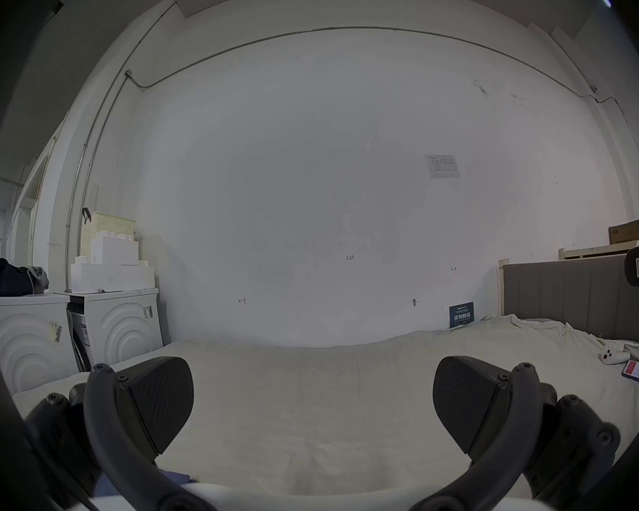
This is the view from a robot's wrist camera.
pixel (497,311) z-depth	1071 mm
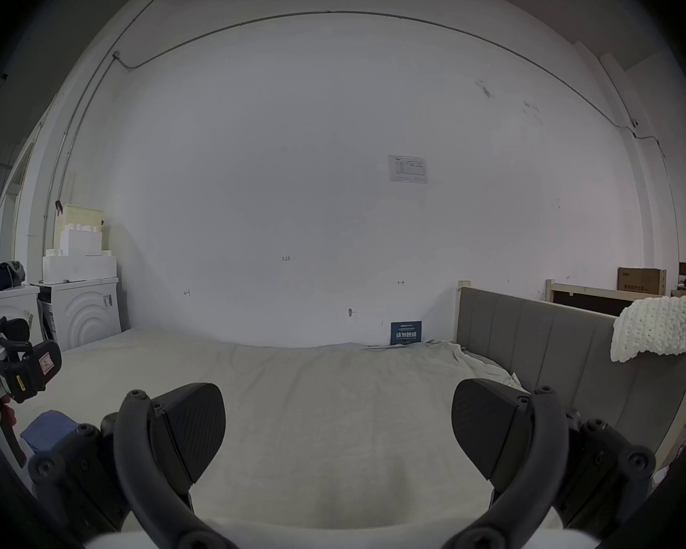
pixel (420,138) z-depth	1174 mm
